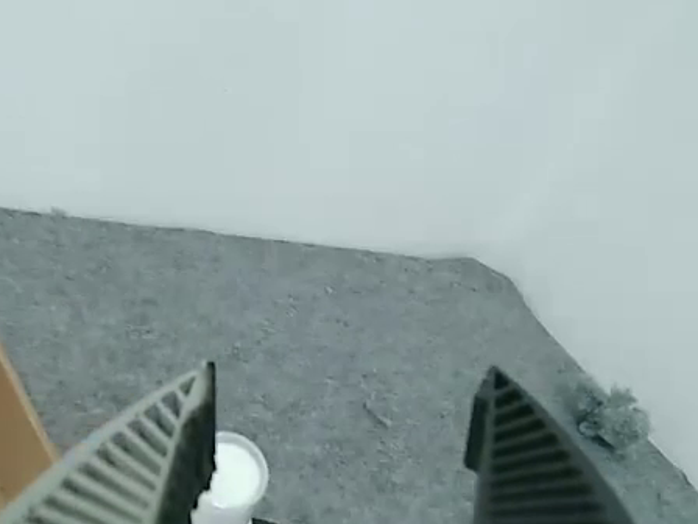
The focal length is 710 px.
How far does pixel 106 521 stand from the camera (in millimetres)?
86

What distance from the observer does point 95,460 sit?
0.094 metres

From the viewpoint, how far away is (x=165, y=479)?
9.2 cm

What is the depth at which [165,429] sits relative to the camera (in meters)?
0.100

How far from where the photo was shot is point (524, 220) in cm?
84.2

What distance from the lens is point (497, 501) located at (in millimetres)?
81

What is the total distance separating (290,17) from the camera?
0.546 m

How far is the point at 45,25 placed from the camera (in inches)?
18.65

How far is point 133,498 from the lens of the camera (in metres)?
0.089
